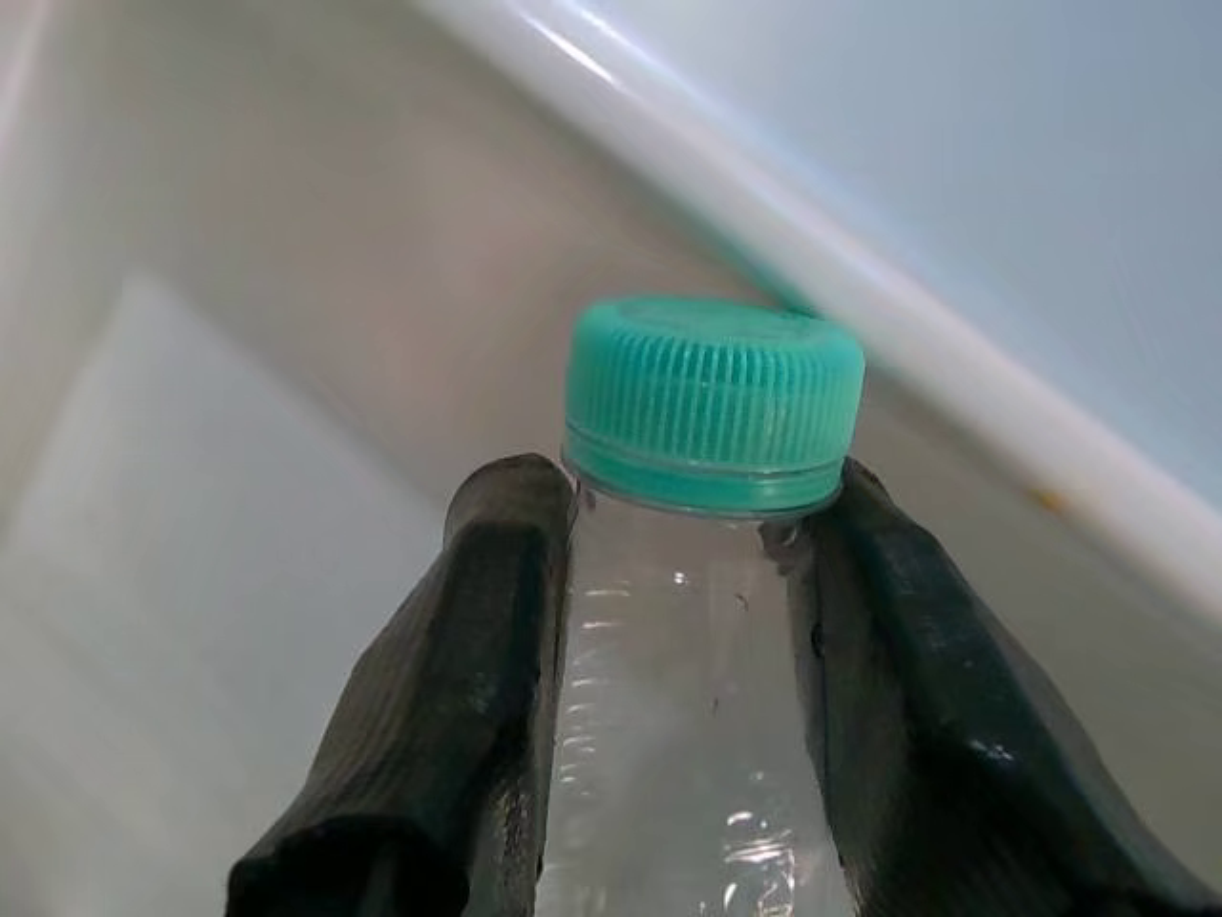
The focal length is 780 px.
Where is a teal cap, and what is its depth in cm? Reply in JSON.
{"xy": [711, 405], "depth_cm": 7.3}
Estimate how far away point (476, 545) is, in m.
0.07
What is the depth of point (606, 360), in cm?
7.7
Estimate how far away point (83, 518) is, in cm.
18.3
